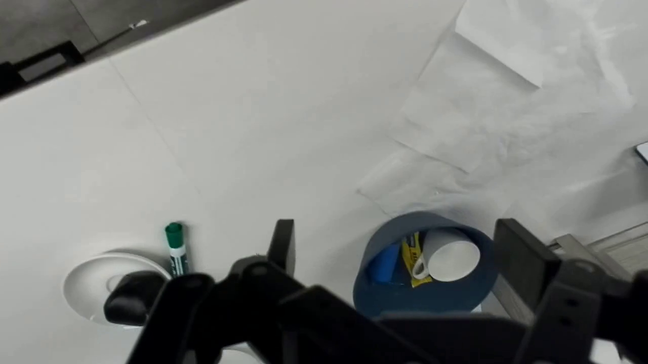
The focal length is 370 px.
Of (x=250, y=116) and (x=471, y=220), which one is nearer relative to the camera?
(x=250, y=116)

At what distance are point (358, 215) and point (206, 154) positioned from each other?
185 mm

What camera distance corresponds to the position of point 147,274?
416mm

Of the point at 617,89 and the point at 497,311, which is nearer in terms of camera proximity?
the point at 617,89

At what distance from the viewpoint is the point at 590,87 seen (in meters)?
0.39

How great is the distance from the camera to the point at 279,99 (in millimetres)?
353

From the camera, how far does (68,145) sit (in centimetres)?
34.5

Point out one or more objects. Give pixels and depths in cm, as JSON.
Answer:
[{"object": "bowl", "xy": [420, 300], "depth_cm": 49.0}]

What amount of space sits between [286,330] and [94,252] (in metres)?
0.40

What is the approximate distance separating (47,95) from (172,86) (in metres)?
0.10

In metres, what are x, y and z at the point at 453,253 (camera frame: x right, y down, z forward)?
(0.147, 0.080, 0.430)

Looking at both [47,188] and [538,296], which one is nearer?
[538,296]

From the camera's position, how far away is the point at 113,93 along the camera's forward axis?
32.7 cm

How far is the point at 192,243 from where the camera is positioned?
1.393ft

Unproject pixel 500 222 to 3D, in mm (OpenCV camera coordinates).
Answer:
(72, 16, 155)

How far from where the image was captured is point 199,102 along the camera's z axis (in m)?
0.34

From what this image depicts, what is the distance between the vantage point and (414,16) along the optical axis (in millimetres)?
332

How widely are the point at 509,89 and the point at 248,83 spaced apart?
262mm
